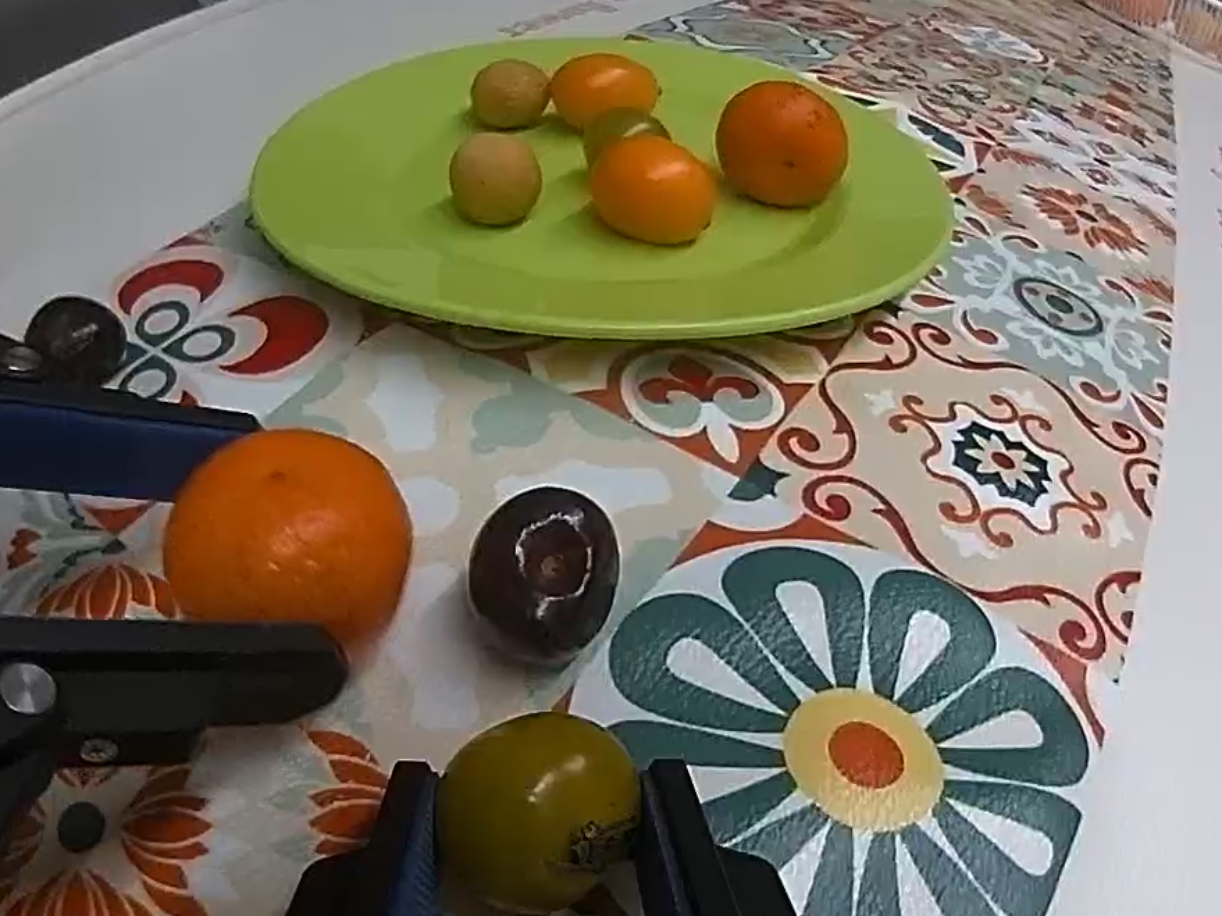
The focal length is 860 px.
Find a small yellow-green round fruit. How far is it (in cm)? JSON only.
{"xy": [537, 804], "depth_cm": 10.4}
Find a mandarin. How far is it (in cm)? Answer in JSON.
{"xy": [289, 521], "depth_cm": 12.0}
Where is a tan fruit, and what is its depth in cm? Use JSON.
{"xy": [506, 89], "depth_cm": 26.9}
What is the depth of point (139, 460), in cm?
13.4
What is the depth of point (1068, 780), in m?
0.131
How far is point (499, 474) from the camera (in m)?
0.179
